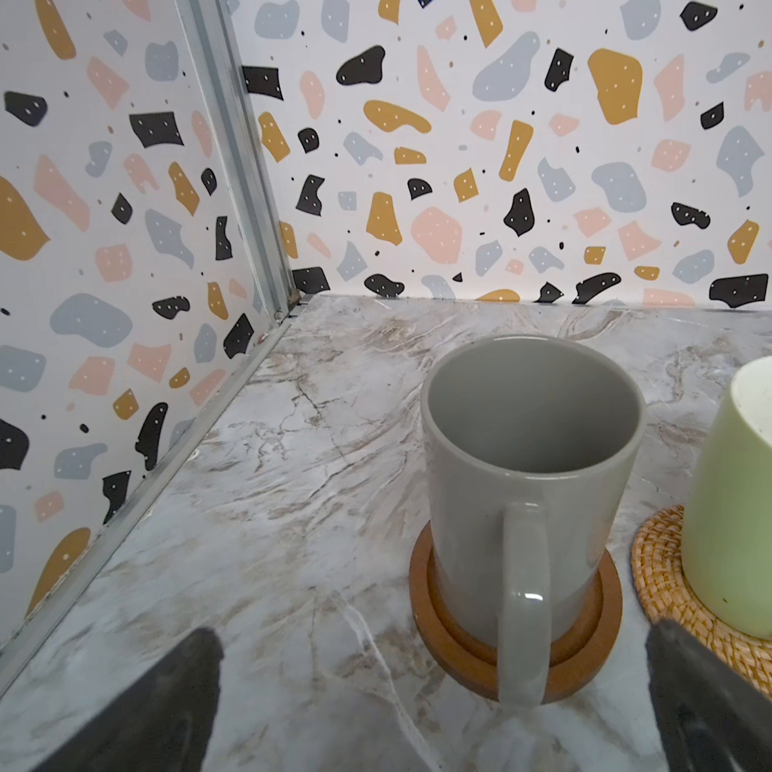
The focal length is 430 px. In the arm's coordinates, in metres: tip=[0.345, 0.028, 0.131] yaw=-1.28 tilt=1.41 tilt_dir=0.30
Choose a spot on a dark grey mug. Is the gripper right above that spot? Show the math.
Dark grey mug: at (531, 408)
Spot straight below the gripper: below the picture
Offset right in the picture ≈ 0.049 m
Offset up in the picture ≈ 0.119 m
Picture right, in the arm's axes = (cos(yaw), sin(yaw)) = (cos(-1.28), sin(-1.28)) = (0.287, -0.958)
Picture up, in the arm's axes = (-sin(yaw), cos(yaw)) = (0.958, 0.287)
Move = offset right · picture right + offset up · picture up = 0.049 · (0.287, -0.958) + 0.119 · (0.958, 0.287) = (0.128, -0.013) m
Goal = tip + move = (0.345, 0.028) + (0.128, -0.013) = (0.473, 0.015) m
Length of the move = √(0.128² + (-0.013)²) = 0.129 m
Lined up (within 0.02 m)? 0.129 ≥ 0.02, so no
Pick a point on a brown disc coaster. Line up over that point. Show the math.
Brown disc coaster: at (466, 657)
Spot straight below the gripper: below the picture
Offset right in the picture ≈ 0.014 m
Offset up in the picture ≈ 0.052 m
Picture right, in the arm's axes = (cos(yaw), sin(yaw)) = (cos(-1.28), sin(-1.28)) = (0.287, -0.958)
Picture up, in the arm's axes = (-sin(yaw), cos(yaw)) = (0.958, 0.287)
Move = offset right · picture right + offset up · picture up = 0.014 · (0.287, -0.958) + 0.052 · (0.958, 0.287) = (0.054, 0.002) m
Goal = tip + move = (0.345, 0.028) + (0.054, 0.002) = (0.399, 0.030) m
Length of the move = √(0.054² + 0.002²) = 0.054 m
Lined up before the move (within 0.02 m)? 0.054 ≥ 0.02, so no
